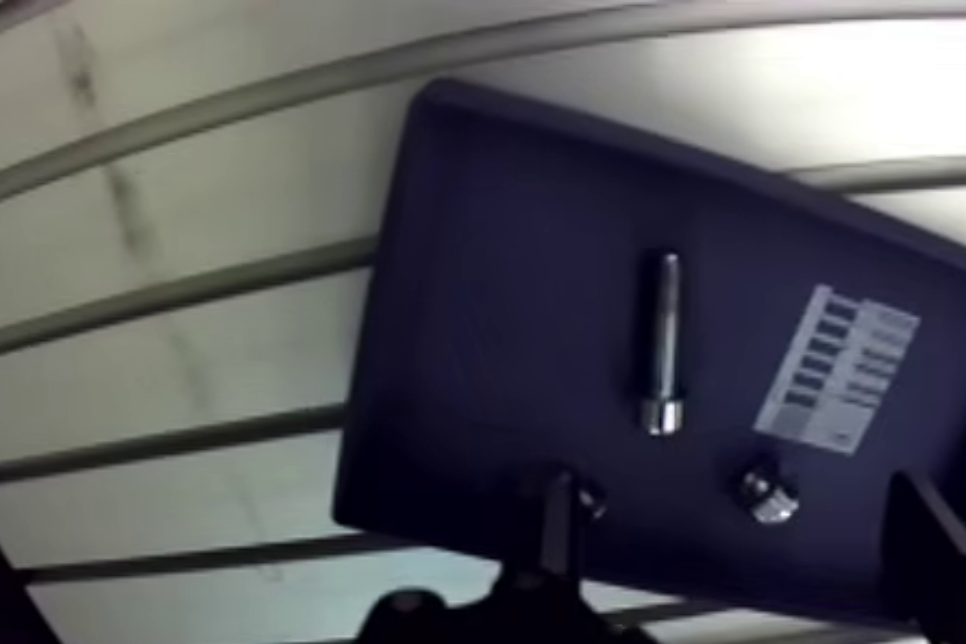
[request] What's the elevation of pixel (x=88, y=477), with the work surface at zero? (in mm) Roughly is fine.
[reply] roughly 0 mm
